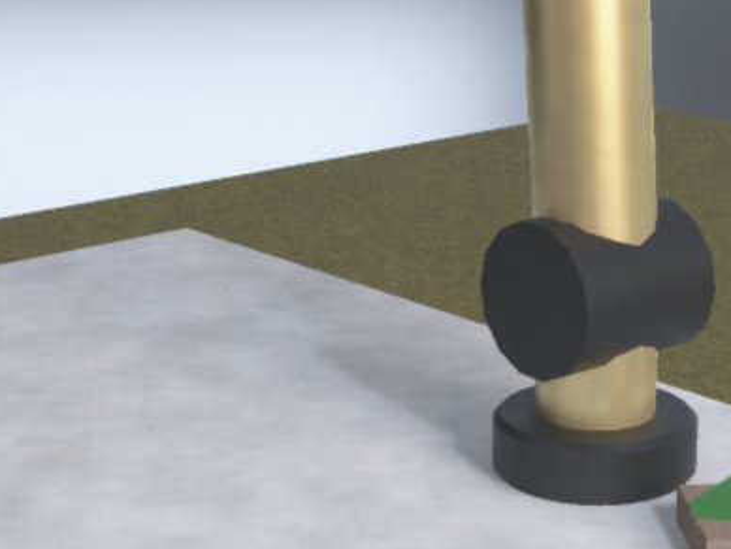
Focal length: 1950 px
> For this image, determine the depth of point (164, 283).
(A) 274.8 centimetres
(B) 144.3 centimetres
(B) 144.3 centimetres
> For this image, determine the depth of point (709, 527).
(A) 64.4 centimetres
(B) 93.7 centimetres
(B) 93.7 centimetres
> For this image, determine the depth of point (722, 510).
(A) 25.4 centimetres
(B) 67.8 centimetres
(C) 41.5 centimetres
(C) 41.5 centimetres
